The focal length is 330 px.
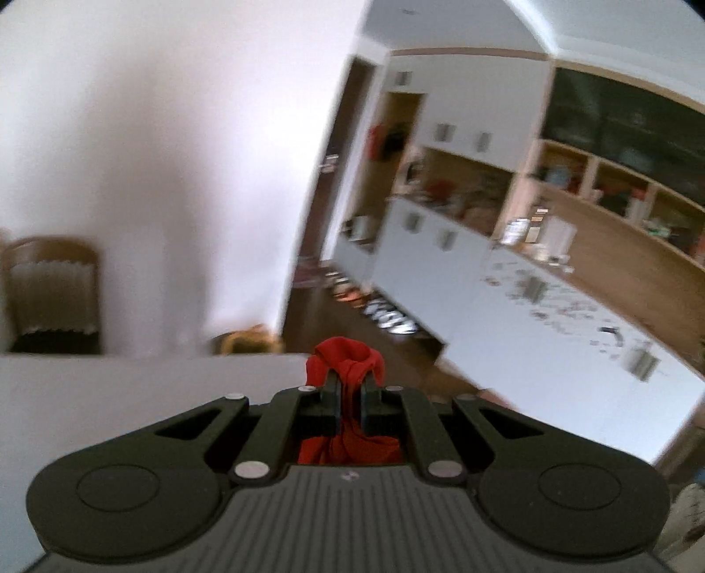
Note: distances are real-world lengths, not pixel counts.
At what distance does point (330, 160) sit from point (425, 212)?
1.193 m

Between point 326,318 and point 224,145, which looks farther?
point 326,318

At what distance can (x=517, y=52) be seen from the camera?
5.091ft

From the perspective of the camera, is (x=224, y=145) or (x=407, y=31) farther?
(x=407, y=31)

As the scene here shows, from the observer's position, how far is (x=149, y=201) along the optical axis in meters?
1.010

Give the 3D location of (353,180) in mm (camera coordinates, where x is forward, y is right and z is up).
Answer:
(3087, 45, 1105)

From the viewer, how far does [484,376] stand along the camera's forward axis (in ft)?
6.516

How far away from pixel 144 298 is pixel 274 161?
0.770 meters

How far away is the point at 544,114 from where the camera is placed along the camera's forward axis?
1.556 metres

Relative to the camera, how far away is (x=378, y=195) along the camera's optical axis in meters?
3.059

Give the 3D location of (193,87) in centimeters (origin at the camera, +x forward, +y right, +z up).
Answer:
(88.3, -53.6, 70.9)

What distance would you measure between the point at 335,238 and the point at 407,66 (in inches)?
72.11

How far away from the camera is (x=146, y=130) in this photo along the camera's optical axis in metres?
0.872

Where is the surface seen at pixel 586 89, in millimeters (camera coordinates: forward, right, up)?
(1296, 1418, 1222)

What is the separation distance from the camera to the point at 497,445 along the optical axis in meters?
0.063

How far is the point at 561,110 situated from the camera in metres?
1.462

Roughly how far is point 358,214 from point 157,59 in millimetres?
2596

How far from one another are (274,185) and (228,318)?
63.9 cm

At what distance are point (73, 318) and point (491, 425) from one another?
1408mm

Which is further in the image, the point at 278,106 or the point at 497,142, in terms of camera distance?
the point at 497,142

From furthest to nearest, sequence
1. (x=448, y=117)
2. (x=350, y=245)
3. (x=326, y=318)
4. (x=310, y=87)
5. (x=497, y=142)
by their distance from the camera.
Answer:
(x=350, y=245) > (x=326, y=318) > (x=448, y=117) > (x=497, y=142) > (x=310, y=87)

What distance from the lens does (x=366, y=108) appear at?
8.941ft

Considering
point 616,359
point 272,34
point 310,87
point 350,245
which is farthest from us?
point 350,245
